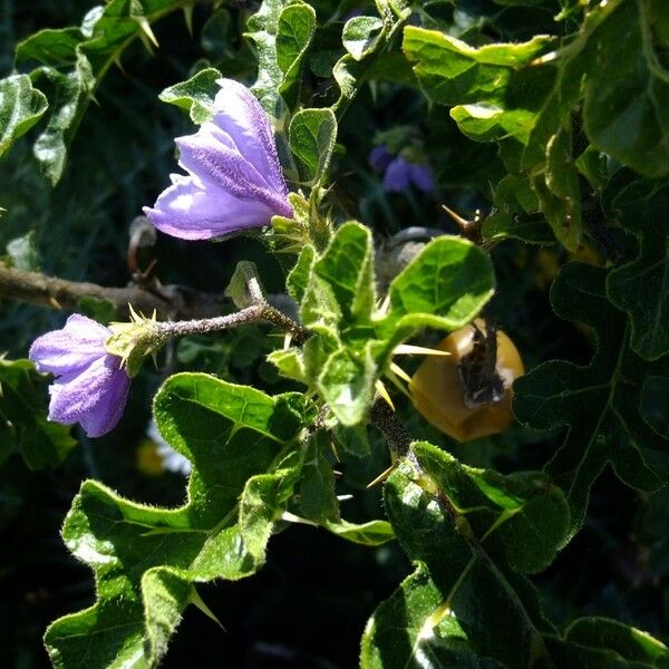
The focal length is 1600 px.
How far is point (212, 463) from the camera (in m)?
0.301
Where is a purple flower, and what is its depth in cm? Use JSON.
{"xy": [224, 173], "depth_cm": 31.6}
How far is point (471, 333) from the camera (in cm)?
37.7
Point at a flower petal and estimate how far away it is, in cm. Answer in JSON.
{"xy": [203, 211], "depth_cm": 31.9}
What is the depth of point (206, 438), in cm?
30.0
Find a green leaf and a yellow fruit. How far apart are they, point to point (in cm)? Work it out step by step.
Green leaf: pixel (183, 534), depth: about 30.0 cm
Yellow fruit: pixel (451, 388), depth: about 36.5 cm
Difference across the image: about 6.1 cm
Depth difference = 36.5 - 30.0 = 6.5 cm
Total distance = sqrt(difference across the image^2 + depth difference^2) = sqrt(6.1^2 + 6.5^2) = 8.9 cm
